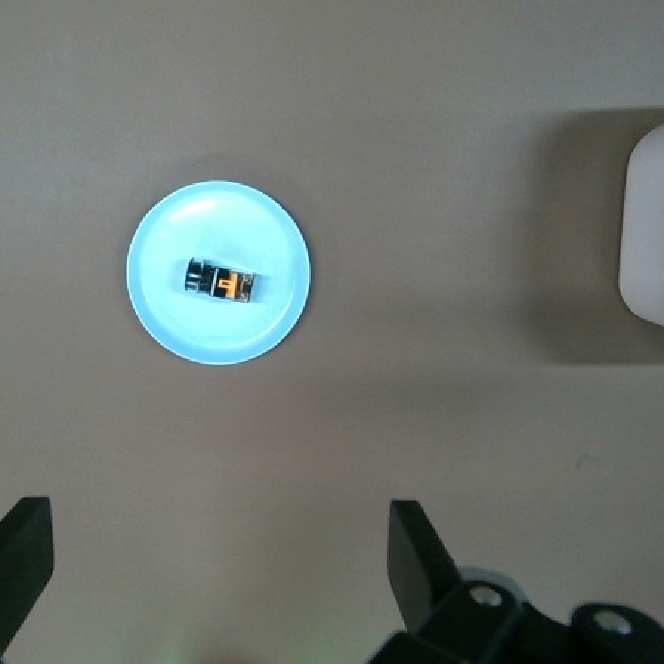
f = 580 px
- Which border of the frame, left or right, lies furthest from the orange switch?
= right
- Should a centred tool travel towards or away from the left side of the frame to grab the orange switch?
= towards
